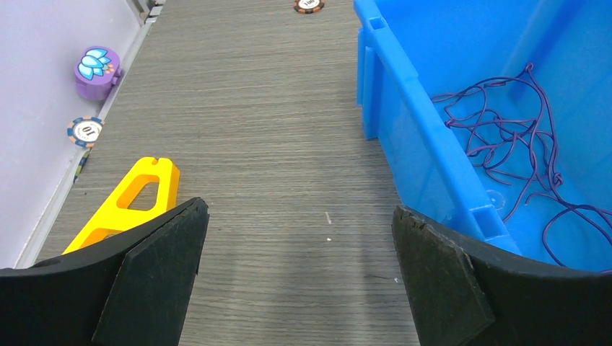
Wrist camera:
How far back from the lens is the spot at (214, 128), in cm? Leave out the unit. 31.1
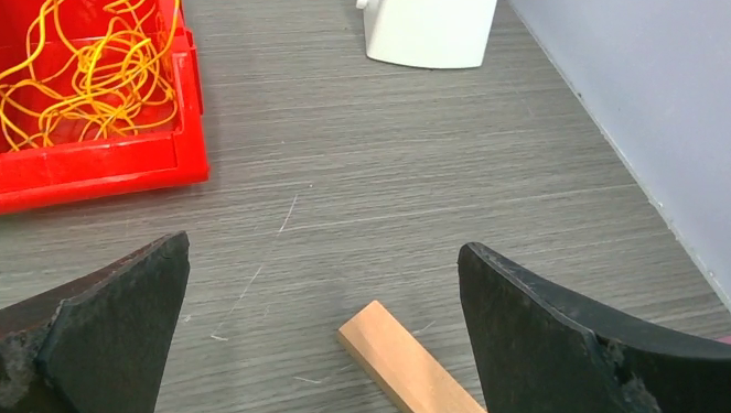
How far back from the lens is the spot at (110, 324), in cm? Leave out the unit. 9.6
